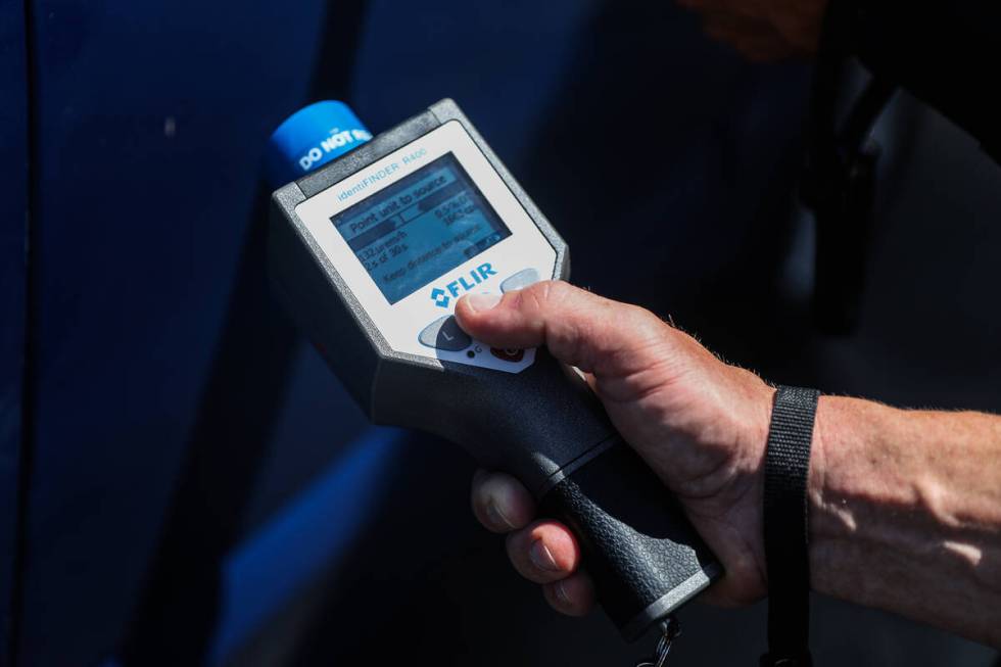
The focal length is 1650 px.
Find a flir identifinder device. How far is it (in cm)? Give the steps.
Location: (461, 386)
Opposite edges: (318, 149), (677, 607)
Apparent size = √((677 - 318)² + (607 - 149)²) = 582 px
Physical size ≈ 23.4 cm
Depth = focal length × physical size / apparent size = 1650 × 23.4 / 582 = 66.3 cm
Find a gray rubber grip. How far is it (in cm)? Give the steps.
Location: (631, 538)
Opposite edges: (588, 463), (672, 610)
Apparent size = √((672 - 588)² + (610 - 463)²) = 169 px
Physical size ≈ 6.7 cm
Depth = focal length × physical size / apparent size = 1650 × 6.7 / 169 = 65.4 cm
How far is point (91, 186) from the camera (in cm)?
63.3
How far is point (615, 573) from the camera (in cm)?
64.7
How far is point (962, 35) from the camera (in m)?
0.779
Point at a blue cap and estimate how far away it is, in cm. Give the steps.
Location: (312, 140)
Opposite edges: (265, 168), (355, 115)
Apparent size = √((355 - 265)² + (168 - 115)²) = 104 px
Physical size ≈ 4.2 cm
Depth = focal length × physical size / apparent size = 1650 × 4.2 / 104 = 66.6 cm
